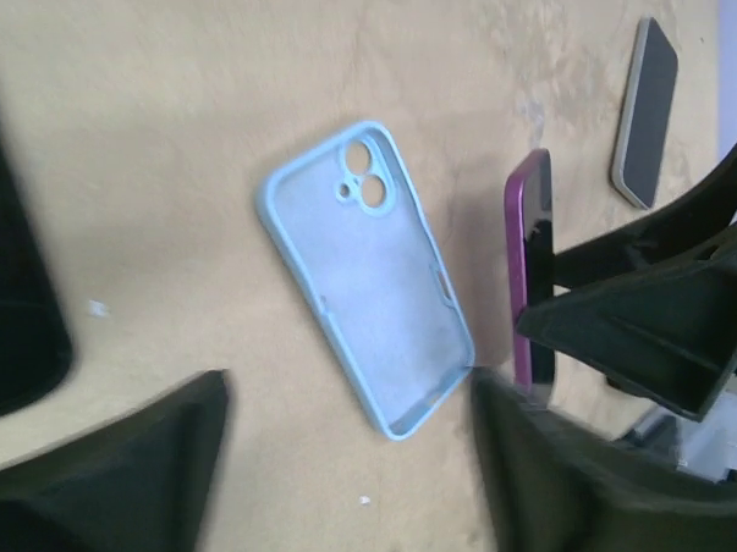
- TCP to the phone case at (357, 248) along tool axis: 4 inches
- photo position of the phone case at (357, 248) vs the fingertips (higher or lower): higher
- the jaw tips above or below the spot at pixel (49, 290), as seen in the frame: below
